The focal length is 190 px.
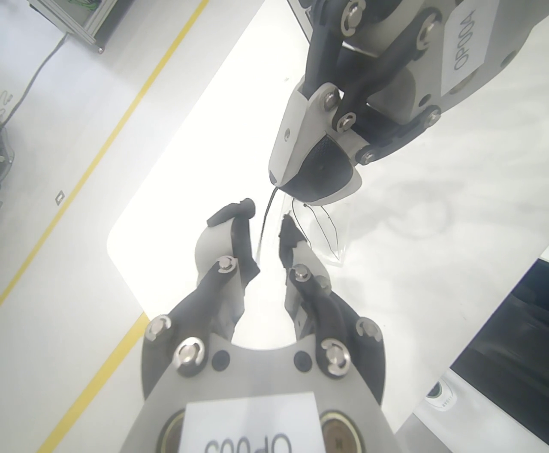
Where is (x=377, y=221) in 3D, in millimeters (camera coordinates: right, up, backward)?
(155, 5, -262)

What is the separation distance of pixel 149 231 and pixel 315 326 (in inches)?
17.44

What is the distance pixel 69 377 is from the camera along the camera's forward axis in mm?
1309

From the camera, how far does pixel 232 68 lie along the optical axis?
429mm

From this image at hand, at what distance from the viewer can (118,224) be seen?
46.3 cm

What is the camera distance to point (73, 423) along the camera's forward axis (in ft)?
3.96

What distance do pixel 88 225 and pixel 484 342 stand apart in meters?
2.35

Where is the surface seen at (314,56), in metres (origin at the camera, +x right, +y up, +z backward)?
(0.018, 0.062, -0.071)

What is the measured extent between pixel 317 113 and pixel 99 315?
6.050ft

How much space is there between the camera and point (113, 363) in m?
1.19

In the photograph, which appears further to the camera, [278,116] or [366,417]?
[278,116]

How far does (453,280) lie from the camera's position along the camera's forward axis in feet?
0.73

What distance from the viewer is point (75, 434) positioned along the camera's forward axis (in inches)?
46.55

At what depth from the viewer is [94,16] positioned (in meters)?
2.11

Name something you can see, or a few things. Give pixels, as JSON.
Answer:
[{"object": "zip tie", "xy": [266, 210]}]

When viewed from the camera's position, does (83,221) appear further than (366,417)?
Yes

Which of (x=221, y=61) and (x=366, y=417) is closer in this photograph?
(x=366, y=417)

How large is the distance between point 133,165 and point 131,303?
1062 millimetres
